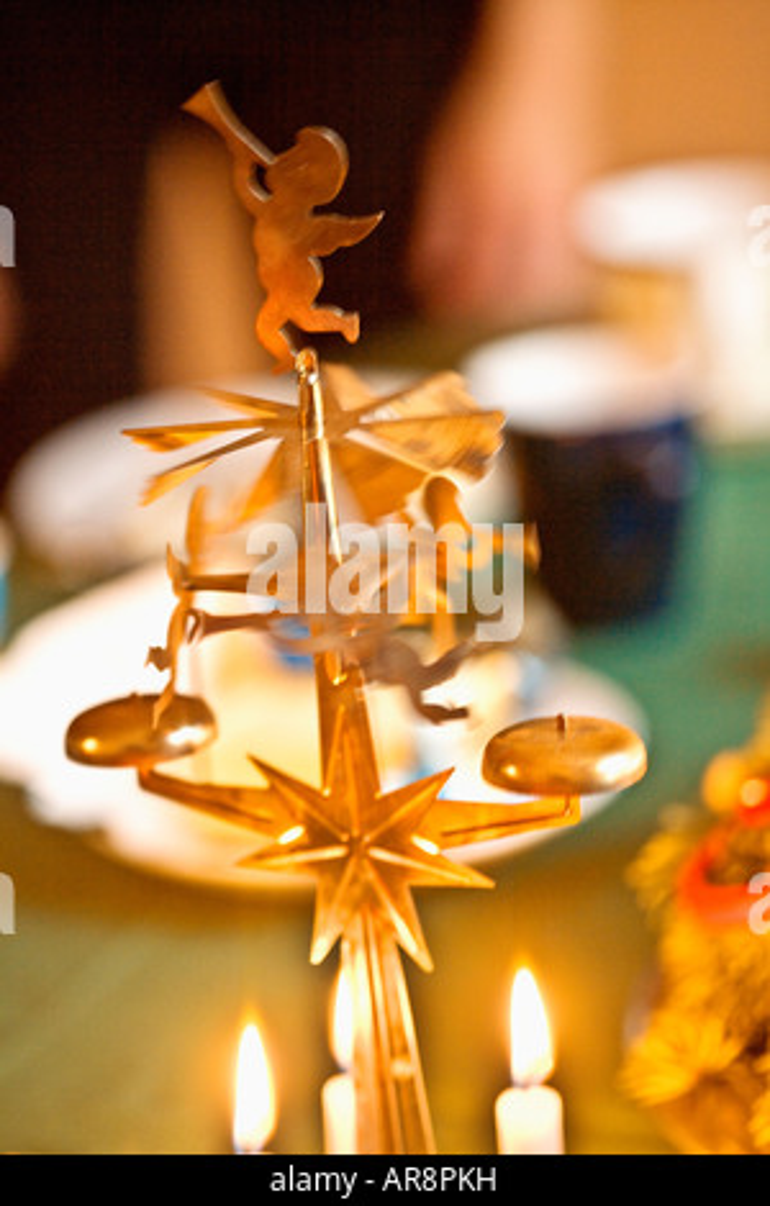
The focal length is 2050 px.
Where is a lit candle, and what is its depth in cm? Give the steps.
Pixel: (530, 1073)
Endpoints: (527, 971), (532, 1153)
Size in the image = √((532 − 527)² + (1153 − 971)²) = 182 px
Physical size ≈ 3.6 cm
Distance = focal length × physical size ÷ size in the image = 2050 × 3.6 ÷ 182 = 40.5 cm
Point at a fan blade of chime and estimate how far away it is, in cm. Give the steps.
Pixel: (198, 432)
Endpoints: (124, 434), (286, 424)
Size in the image = √((286 − 124)² + (434 − 424)²) = 162 px
Physical size ≈ 3.0 cm
Distance = focal length × physical size ÷ size in the image = 2050 × 3.0 ÷ 162 = 38.0 cm
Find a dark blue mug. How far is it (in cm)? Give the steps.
Pixel: (591, 465)
Endpoints: (555, 329), (632, 617)
Size in the image = √((632 − 555)² + (617 − 329)²) = 298 px
Physical size ≈ 9.9 cm
Distance = focal length × physical size ÷ size in the image = 2050 × 9.9 ÷ 298 = 68.1 cm
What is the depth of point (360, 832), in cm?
37.3
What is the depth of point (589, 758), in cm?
36.3
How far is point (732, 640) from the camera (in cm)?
68.0
